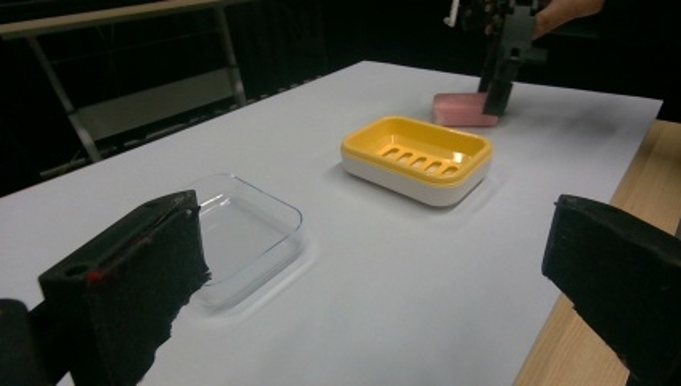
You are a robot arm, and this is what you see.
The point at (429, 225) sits 291 millimeters from the camera.
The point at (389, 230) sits 290 millimeters from the camera.
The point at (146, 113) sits 1761 millimeters from the camera.
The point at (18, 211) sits 368 millimeters from the camera.
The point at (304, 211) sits 323 millimeters from the camera.
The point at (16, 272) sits 287 millimeters from the camera.
